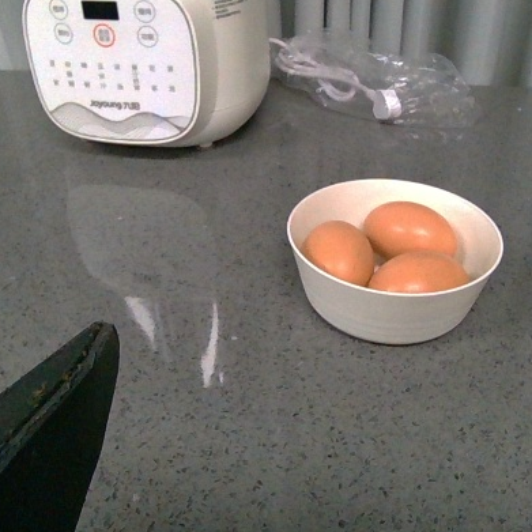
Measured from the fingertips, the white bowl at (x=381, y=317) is 0.178 meters away.
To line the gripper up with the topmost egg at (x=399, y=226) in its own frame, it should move 0.060 meters right and 0.098 meters down.
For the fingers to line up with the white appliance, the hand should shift 0.118 meters left.
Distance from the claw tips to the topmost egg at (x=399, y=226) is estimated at 0.233 meters.
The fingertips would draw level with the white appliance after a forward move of 0.362 meters.
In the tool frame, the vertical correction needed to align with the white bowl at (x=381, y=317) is 0.110 meters down.
